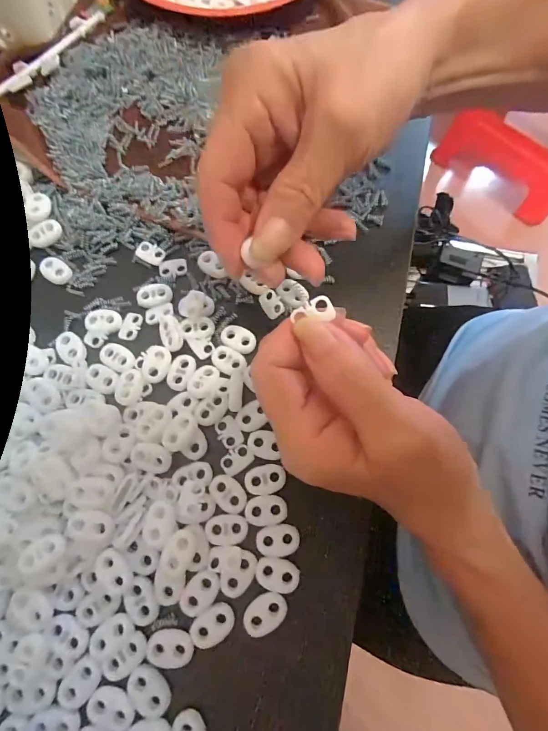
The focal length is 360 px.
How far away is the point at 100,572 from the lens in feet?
0.596

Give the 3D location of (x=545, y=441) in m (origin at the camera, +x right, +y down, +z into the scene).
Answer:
(0.174, 0.049, 0.232)

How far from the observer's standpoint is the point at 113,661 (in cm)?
17.4

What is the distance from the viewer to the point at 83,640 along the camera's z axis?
6.97 inches

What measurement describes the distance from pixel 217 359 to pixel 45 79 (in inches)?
10.81

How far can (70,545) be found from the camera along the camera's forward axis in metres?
0.182

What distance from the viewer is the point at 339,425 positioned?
0.142 metres

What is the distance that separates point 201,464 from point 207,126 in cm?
24.4

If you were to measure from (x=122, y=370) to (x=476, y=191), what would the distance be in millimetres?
1250

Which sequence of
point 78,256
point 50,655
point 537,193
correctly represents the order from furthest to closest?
1. point 537,193
2. point 78,256
3. point 50,655

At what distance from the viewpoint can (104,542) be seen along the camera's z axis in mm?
183

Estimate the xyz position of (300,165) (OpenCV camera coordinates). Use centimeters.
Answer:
(1.1, -8.3, 15.1)

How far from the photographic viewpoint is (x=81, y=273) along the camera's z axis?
24.4 cm

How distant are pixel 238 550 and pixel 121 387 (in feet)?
0.368

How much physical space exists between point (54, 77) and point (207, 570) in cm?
37.4

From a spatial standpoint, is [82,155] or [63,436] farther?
[82,155]

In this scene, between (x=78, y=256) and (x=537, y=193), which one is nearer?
(x=78, y=256)

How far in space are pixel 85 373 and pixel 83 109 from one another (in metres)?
0.217

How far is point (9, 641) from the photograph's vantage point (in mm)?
176

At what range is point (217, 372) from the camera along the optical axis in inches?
8.57

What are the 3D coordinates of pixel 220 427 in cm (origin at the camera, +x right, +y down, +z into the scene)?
(-3.1, 3.6, 21.1)

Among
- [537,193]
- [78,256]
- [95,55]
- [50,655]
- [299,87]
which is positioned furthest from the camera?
[537,193]

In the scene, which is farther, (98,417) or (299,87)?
(98,417)
